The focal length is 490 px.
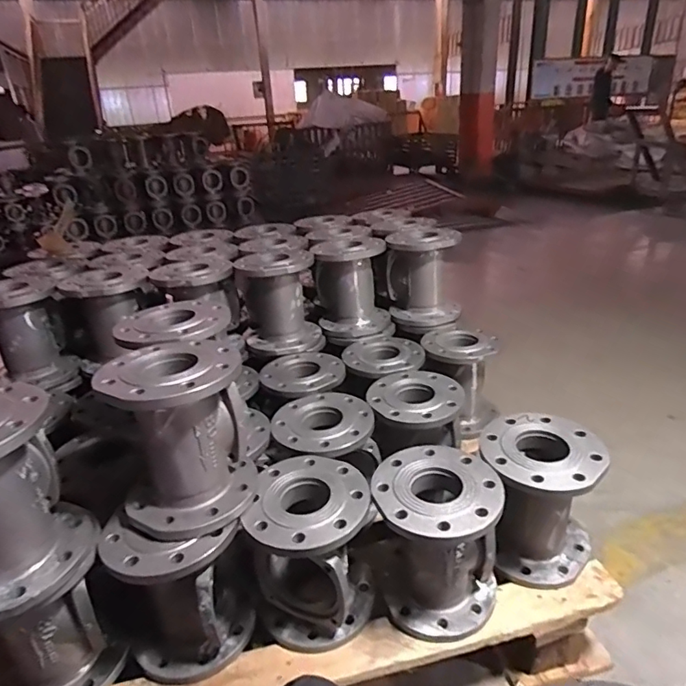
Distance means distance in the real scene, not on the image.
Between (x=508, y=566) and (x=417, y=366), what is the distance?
0.439 m

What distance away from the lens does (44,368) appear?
1107 millimetres

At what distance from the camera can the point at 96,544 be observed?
2.252 ft

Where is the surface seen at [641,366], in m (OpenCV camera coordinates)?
(1.177, 0.091, 1.920)

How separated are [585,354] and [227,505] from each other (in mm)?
1877

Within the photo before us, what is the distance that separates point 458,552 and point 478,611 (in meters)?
0.132

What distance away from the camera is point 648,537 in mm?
1122

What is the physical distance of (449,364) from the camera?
1.156 metres

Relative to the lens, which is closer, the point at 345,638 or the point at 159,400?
the point at 159,400

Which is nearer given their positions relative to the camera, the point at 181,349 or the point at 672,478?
the point at 181,349

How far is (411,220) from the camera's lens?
4.748 feet

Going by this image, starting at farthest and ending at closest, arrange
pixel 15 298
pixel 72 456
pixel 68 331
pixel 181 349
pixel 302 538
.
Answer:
pixel 68 331
pixel 15 298
pixel 72 456
pixel 181 349
pixel 302 538

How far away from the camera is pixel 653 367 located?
1894 millimetres

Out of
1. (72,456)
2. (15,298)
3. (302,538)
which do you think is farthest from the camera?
(15,298)

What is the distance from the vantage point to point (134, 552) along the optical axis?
0.671 metres

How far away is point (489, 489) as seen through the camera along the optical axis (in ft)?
2.377

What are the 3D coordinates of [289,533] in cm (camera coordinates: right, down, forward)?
(-7.5, 26.8, 68.3)

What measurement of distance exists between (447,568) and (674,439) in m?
1.172

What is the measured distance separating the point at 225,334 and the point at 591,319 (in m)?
1.972

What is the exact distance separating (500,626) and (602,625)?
0.348 metres

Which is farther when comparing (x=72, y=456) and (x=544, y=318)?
(x=544, y=318)

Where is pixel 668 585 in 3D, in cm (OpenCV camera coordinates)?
(68.3, 50.9, 102.3)

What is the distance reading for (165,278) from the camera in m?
1.104
